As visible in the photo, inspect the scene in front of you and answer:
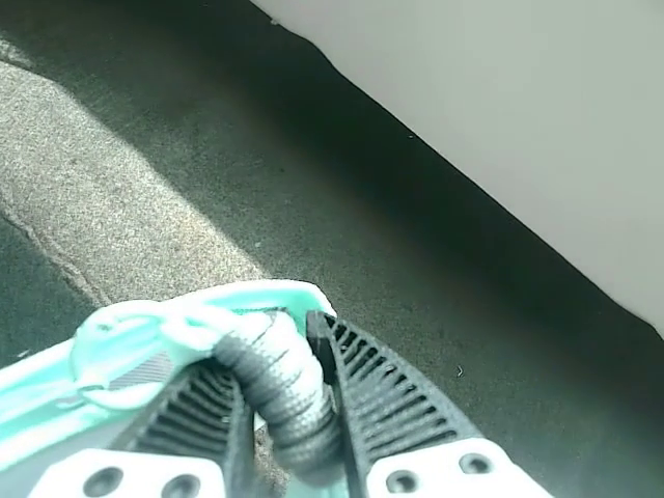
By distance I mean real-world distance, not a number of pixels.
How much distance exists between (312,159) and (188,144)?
103mm

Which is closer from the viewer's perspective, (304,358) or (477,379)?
(304,358)

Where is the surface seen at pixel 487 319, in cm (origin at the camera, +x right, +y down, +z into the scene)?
(12.7, 6.1, 37.3)

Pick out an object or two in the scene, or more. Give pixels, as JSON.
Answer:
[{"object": "fuzzy grey cord", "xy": [285, 398]}]

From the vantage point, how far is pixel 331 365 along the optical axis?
113 millimetres

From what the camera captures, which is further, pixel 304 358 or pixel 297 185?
pixel 297 185

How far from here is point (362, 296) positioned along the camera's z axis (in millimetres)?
359

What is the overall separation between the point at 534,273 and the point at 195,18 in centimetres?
38.3

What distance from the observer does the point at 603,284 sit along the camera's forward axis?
0.402 meters

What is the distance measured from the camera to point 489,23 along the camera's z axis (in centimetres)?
30.4

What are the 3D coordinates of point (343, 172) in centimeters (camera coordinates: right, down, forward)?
(1.5, -6.0, 40.5)

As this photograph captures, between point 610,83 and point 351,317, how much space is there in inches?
8.91

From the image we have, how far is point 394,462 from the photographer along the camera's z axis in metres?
0.078

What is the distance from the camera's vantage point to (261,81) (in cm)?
42.9

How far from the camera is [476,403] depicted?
0.342 meters

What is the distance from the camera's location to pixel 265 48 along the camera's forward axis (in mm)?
445

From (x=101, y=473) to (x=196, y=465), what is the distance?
1.4 centimetres
